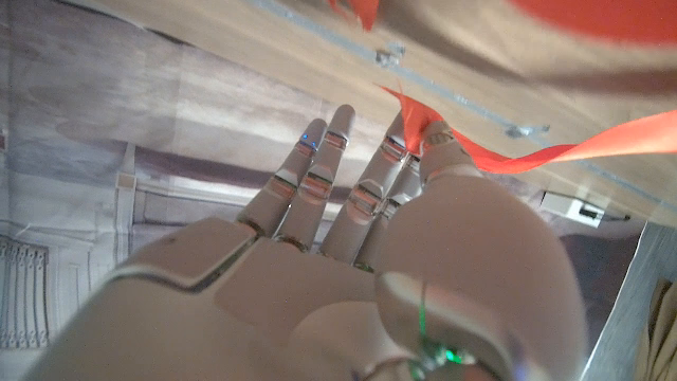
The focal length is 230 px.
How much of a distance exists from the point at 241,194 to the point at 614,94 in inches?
18.24

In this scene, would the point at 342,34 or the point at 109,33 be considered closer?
the point at 342,34

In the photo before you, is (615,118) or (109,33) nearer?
(615,118)

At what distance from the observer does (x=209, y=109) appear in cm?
39.8

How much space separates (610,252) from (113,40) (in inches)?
52.13

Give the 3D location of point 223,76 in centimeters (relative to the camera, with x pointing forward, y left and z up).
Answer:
(39.5, 19.9, 18.9)

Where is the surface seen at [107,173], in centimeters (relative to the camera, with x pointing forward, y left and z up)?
(38.5, 38.5, 3.9)

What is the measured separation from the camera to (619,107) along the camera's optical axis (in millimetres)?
151

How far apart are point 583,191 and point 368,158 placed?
42.6 centimetres

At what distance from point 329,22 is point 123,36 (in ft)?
1.278

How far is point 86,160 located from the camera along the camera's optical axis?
14.87 inches

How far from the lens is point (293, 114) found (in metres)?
0.437

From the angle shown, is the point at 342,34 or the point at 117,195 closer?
the point at 342,34

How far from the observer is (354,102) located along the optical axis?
1.219 feet

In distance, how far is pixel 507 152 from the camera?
0.363 meters

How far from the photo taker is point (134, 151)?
0.387 m

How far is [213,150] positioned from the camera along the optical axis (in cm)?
41.1

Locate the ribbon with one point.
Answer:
[592, 143]
